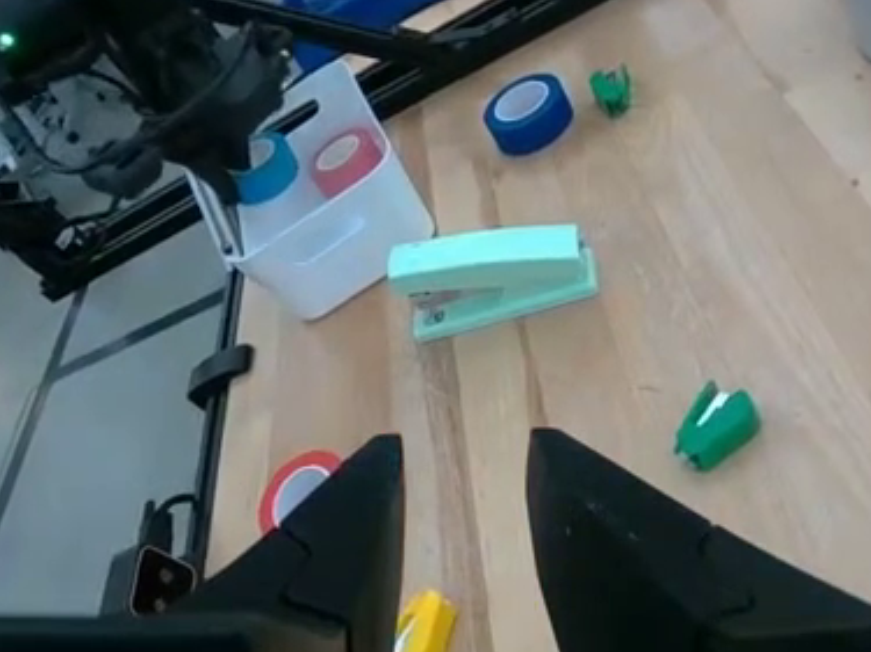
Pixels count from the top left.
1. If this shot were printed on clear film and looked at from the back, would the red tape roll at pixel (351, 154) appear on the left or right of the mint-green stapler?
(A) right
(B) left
A
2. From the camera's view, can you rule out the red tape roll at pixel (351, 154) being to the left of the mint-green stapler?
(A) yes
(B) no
B
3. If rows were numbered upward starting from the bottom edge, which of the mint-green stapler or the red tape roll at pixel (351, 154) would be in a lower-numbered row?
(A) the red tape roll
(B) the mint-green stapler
B
